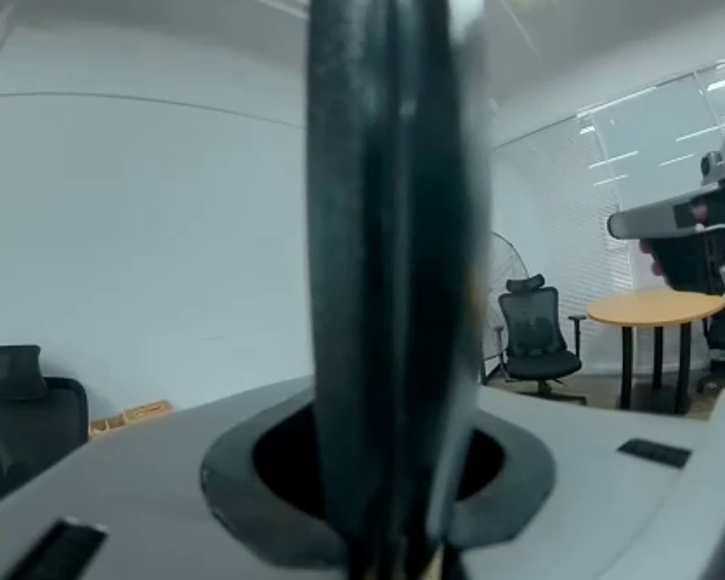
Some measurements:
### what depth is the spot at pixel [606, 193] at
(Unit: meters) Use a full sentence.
In this image, the depth of the spot at pixel [606, 193] is roughly 1.77 m.

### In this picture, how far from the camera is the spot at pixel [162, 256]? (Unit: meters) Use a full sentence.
From where the picture was taken, the spot at pixel [162, 256] is about 0.90 m away.

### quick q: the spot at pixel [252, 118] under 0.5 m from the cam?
no

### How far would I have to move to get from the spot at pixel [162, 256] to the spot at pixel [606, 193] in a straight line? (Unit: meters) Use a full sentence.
Measured point to point, the spot at pixel [162, 256] and the spot at pixel [606, 193] are 3.26 m apart.

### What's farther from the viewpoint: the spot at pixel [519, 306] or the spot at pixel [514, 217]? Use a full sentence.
Of the spot at pixel [519, 306] and the spot at pixel [514, 217], the more distant from the viewpoint is the spot at pixel [514, 217].

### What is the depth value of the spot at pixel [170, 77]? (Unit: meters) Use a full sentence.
Relative to the camera, the spot at pixel [170, 77] sits at a depth of 0.85 m.

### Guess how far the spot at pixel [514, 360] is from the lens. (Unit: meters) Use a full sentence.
Looking through the camera, the spot at pixel [514, 360] is about 2.05 m away.

